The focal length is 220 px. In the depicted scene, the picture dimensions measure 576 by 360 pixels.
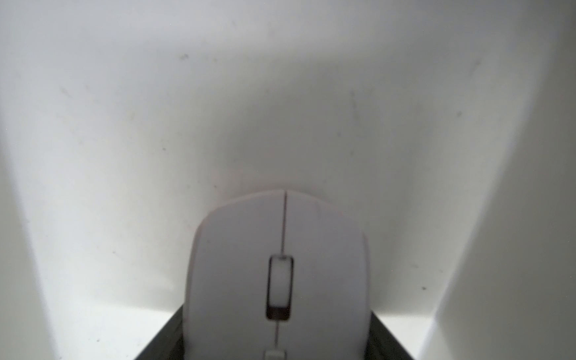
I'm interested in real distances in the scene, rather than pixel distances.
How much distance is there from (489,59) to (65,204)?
0.449 feet

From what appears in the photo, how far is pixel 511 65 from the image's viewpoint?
65 millimetres

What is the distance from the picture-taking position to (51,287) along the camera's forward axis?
82 millimetres

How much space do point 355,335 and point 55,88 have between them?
0.371ft

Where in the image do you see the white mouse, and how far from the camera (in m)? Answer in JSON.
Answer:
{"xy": [277, 280], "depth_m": 0.067}

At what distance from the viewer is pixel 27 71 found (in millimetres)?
60

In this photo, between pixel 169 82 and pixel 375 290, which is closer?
pixel 169 82

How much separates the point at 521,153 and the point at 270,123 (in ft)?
0.251

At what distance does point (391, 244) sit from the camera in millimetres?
81

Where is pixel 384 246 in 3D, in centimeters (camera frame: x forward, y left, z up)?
(8.1, -3.5, -2.2)

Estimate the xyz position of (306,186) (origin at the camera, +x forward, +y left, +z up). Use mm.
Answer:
(73, -6, -2)

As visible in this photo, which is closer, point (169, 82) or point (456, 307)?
point (169, 82)

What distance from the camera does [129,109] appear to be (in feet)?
0.211

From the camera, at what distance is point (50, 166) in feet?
0.224

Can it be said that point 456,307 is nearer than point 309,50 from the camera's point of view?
No

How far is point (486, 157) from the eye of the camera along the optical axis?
72mm

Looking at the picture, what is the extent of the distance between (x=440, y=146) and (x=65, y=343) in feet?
0.537

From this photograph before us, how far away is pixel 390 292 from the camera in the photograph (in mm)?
87
